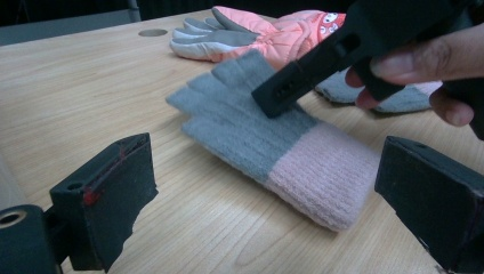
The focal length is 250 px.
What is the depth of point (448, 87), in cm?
14.5
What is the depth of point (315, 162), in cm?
15.5
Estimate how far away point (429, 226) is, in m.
0.068
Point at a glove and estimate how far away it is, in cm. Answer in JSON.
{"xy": [289, 151], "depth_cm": 16.0}
